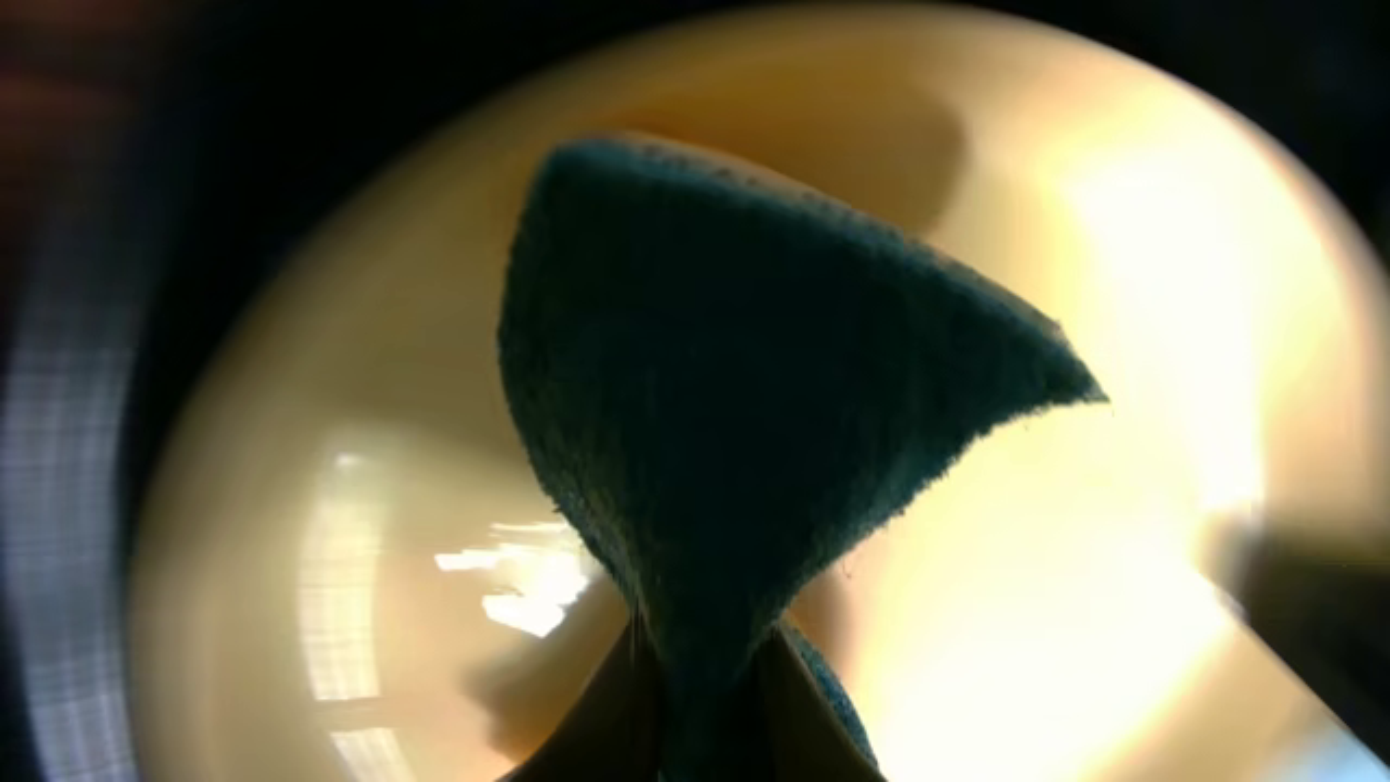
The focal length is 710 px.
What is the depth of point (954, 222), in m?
0.105
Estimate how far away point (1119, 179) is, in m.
0.107
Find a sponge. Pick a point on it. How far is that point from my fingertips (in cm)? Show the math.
Where the fingertips would meet: at (692, 641), depth ~ 9.5 cm
Sponge: at (765, 361), depth ~ 7.6 cm
Forward = object depth - fingertip depth = 7.6 - 9.5 = -1.9 cm
Right of the fingertips ~ 0.8 cm
Down from the fingertips ~ -3.7 cm
Total distance = sqrt(forward**2 + right**2 + down**2) = sqrt((-1.9)**2 + 0.8**2 + (-3.7)**2) = 4.2 cm
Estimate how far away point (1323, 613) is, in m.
0.122
